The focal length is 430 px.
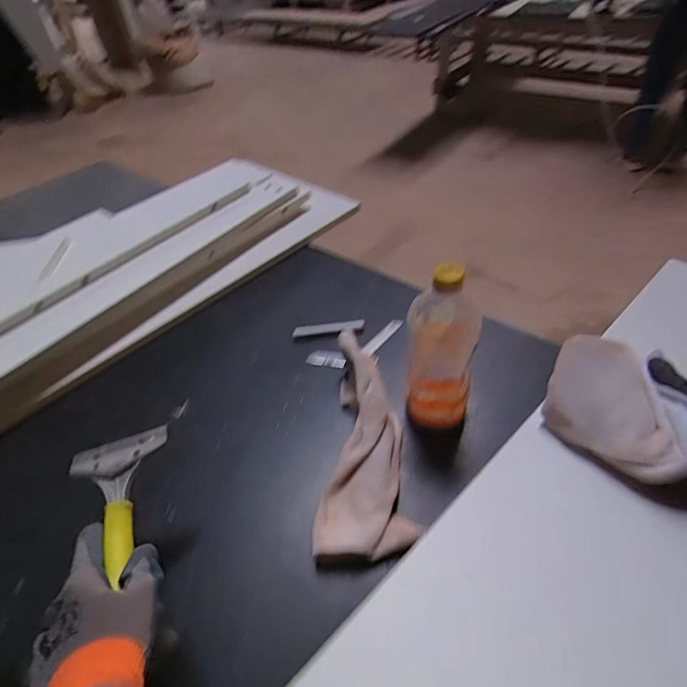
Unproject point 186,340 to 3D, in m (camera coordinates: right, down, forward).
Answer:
(-0.247, -0.005, 0.677)

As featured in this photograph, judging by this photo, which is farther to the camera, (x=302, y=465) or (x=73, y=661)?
(x=302, y=465)

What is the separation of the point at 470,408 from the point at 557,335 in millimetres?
1460

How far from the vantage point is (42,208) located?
1206 millimetres

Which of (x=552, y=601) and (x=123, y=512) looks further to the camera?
(x=552, y=601)

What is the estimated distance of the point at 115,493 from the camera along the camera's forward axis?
385 millimetres

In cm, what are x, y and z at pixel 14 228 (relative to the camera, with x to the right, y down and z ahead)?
(-91.6, -32.1, 119.8)

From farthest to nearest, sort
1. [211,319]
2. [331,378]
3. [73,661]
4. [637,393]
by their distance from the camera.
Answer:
[211,319] > [331,378] > [637,393] > [73,661]

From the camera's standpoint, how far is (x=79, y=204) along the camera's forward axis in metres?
1.24

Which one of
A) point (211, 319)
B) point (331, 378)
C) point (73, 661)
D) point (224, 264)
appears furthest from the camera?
point (224, 264)

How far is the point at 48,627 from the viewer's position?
0.28 m

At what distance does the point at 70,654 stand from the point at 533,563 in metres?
0.39

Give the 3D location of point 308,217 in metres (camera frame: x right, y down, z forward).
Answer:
(-0.080, -0.286, 0.976)

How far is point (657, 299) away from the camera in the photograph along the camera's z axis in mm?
687

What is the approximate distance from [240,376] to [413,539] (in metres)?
0.34

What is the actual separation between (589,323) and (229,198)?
5.202ft

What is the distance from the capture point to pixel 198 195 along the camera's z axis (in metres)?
0.99

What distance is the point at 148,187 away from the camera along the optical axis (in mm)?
1272

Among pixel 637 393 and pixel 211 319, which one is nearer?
pixel 637 393

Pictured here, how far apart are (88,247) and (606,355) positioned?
90.8 centimetres

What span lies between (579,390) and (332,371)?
1.041 ft

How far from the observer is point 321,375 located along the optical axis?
62.7 cm

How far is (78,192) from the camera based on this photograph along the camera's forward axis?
1224mm
